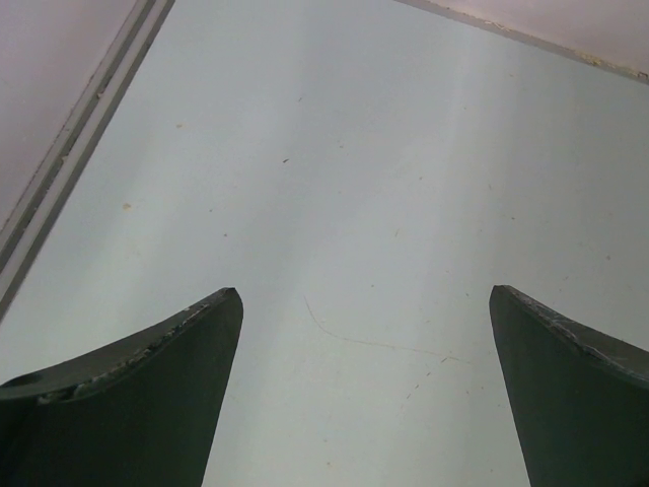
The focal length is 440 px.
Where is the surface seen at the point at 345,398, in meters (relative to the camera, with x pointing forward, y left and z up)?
(0.373, -0.018, -0.132)

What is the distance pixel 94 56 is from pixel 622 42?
61.1cm

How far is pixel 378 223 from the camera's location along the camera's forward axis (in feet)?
1.395

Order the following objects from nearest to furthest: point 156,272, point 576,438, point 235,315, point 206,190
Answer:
1. point 576,438
2. point 235,315
3. point 156,272
4. point 206,190

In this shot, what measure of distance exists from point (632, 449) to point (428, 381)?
331mm

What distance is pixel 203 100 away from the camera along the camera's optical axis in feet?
1.492

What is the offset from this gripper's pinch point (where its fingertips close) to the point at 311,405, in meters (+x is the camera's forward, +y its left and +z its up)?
(0.221, 0.024, -0.117)

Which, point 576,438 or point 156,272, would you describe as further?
point 156,272

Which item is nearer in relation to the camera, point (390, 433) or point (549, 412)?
point (549, 412)

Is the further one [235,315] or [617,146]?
[617,146]

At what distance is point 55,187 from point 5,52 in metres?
0.118

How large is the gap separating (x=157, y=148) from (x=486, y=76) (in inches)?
14.43

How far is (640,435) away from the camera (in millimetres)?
63

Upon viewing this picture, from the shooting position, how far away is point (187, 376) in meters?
0.110

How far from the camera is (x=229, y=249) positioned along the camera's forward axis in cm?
40.8

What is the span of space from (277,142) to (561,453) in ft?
1.302

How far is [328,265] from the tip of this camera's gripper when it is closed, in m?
0.260

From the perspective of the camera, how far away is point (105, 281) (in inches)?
15.44

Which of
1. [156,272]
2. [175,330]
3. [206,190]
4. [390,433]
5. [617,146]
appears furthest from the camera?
[617,146]

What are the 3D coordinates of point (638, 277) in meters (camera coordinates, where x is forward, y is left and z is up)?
(0.424, -0.329, -0.036)

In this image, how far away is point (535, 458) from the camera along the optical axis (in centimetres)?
10.6

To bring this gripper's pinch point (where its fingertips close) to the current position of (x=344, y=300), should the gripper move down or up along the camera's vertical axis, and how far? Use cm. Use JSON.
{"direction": "down", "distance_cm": 3.3}

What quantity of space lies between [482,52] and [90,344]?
50.5 centimetres

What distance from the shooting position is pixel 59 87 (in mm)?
459

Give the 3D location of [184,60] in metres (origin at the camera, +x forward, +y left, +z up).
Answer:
(0.468, 0.145, 0.190)

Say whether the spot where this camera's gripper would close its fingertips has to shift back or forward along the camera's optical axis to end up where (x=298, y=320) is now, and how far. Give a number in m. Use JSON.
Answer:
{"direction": "forward", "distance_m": 0.243}

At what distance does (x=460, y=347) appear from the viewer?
0.391 meters
